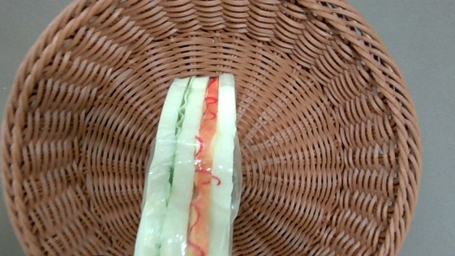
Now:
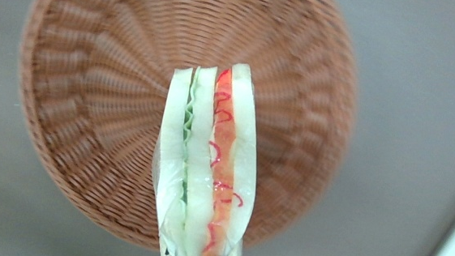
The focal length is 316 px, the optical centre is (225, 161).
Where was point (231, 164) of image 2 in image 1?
moved
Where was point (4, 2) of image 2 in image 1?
[5, 6]
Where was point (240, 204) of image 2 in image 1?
moved
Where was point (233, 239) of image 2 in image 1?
moved
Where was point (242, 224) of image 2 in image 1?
moved
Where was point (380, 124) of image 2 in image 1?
[413, 230]
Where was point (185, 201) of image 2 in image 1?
moved
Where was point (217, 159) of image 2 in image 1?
moved
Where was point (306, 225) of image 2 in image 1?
out of view
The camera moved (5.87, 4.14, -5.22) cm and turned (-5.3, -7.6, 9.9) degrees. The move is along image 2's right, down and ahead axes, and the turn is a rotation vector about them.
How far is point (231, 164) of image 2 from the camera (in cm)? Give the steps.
In image 1: it moved, so can't triangulate
Depth by eye: about 13.5 cm
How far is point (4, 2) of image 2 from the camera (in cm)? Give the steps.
In image 1: (5, 6)
Lens distortion: small
Without the rotation = (5, 6) rotated by (5.3, 7.6, -9.9) degrees = (30, 19)
Disparity in x = 30 - 4 = 26 px
Pixels from centre = 30 - 225 = -195 px
Depth = (focal length * move right - pixels from centre * move ahead) / disparity = (316 * 5.87 - (-195) * (-5.22)) / 26 = (1854.92 - 1017.9) / 26 = 837.02 / 26 = 32.2 cm
